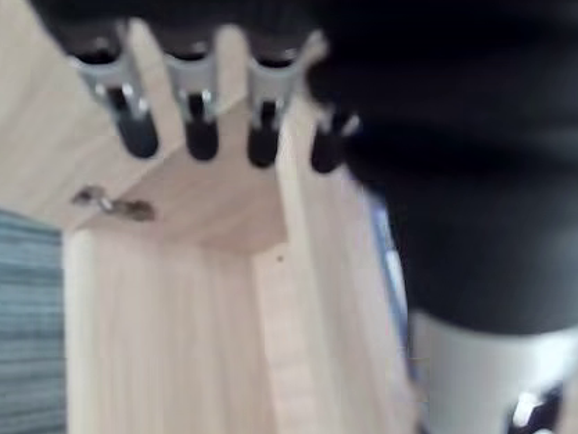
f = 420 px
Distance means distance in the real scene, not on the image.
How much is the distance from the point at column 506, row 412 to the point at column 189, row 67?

11.0 centimetres

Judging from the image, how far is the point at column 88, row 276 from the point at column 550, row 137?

64.3 centimetres

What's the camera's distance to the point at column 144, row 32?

32.7 centimetres

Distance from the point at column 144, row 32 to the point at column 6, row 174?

28.4 centimetres

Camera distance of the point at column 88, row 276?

59.3 centimetres

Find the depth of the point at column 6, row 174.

48.0 centimetres

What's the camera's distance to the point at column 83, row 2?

7.3 centimetres

